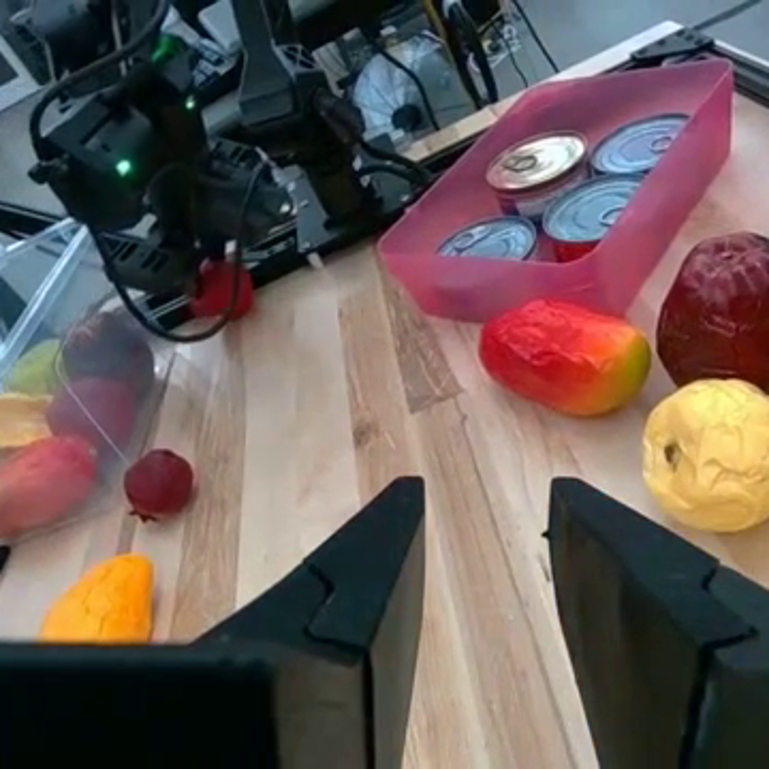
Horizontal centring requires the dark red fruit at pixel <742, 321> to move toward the left.
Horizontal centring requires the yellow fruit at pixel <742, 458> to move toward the left.
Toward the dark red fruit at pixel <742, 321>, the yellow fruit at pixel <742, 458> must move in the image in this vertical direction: up.
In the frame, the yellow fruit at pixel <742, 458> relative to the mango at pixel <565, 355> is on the right.
